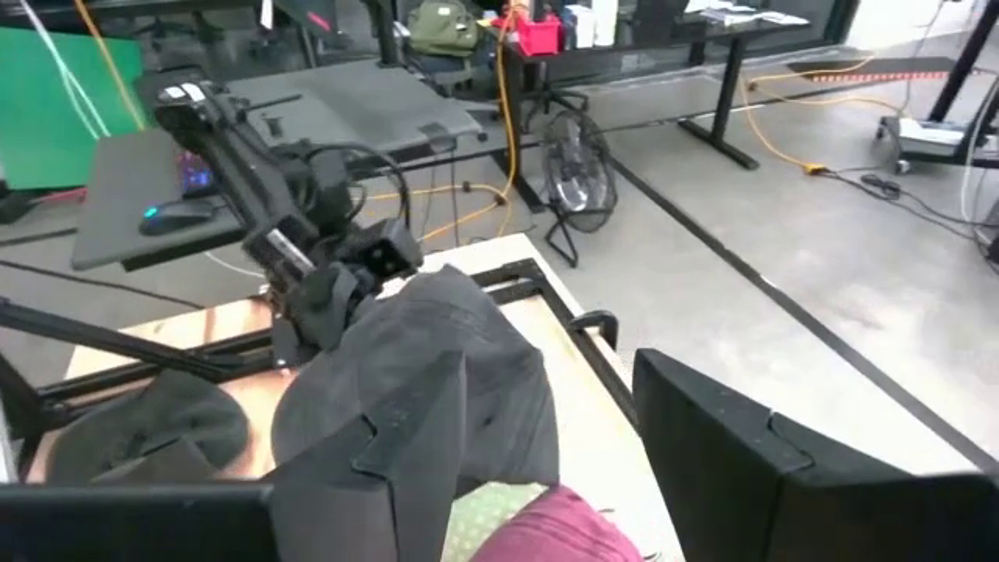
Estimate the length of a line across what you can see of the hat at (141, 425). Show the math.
Actual span ≈ 22.1 cm
Edge pixels: (66, 428), (247, 422)
Apparent span = sqrt((247 - 66)^2 + (428 - 422)^2) = 181 px
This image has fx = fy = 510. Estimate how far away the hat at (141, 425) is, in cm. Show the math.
Depth = focal length * actual span / apparent span = 510 * 22.1 / 181 = 62.3 cm
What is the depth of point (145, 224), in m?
0.916
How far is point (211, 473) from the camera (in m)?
0.582
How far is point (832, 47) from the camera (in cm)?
439.6
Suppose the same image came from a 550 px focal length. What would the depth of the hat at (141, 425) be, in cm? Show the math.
Depth = focal length * actual span / apparent span = 550 * 22.1 / 181 = 67.2 cm
